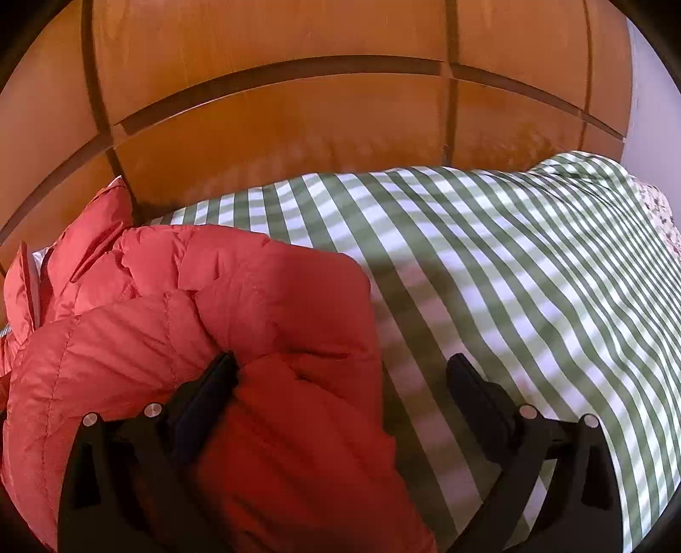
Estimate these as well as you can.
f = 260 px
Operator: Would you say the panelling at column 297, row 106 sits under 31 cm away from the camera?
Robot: Yes.
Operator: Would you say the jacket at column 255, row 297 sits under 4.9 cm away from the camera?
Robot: No.
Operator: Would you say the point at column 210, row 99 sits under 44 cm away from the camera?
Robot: Yes.
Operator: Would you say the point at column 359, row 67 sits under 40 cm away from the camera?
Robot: Yes.
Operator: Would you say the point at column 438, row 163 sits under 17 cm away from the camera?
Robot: No.
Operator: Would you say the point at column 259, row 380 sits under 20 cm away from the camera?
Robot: Yes.
